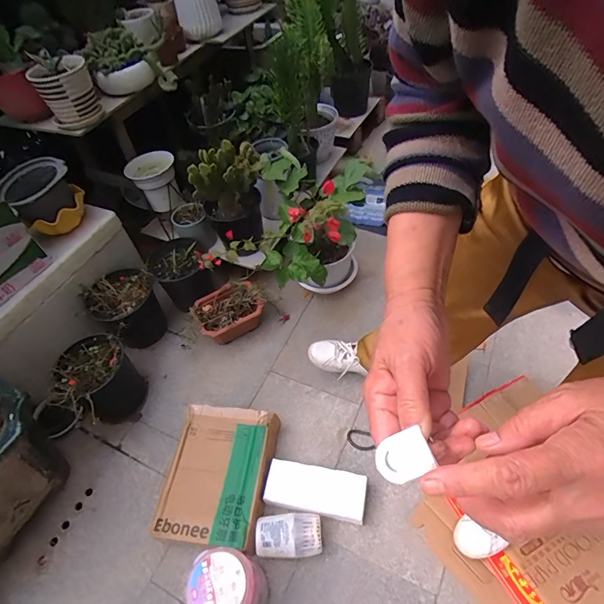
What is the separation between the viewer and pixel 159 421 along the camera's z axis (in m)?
1.212

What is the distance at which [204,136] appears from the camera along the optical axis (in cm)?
158.2

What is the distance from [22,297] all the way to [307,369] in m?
0.861

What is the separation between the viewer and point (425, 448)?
0.242 m

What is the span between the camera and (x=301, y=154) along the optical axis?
5.240 feet

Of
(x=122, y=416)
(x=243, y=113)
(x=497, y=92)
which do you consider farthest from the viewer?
(x=243, y=113)

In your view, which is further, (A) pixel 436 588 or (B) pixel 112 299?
(B) pixel 112 299

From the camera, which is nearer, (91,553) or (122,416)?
(91,553)

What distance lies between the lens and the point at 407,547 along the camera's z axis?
92.9 centimetres

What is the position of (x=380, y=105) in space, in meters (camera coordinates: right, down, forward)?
(0.411, -1.035, 2.130)

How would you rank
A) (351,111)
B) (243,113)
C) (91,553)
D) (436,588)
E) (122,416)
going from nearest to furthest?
(436,588) → (91,553) → (122,416) → (243,113) → (351,111)

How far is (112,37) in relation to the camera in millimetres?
1312

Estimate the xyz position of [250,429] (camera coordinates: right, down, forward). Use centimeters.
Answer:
(-13.5, 33.7, 106.1)

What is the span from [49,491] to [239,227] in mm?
933

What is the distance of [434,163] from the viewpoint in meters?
0.337

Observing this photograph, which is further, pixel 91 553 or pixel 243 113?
pixel 243 113

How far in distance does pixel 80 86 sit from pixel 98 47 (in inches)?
9.45

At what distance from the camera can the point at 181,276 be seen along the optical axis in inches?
53.53

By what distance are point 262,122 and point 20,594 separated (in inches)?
63.90

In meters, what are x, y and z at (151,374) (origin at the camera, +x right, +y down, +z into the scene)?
(-0.493, 0.237, 1.318)

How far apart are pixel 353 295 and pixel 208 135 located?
33.77 inches

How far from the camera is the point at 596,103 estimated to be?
7.40 inches

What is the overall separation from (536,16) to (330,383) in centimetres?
110.2
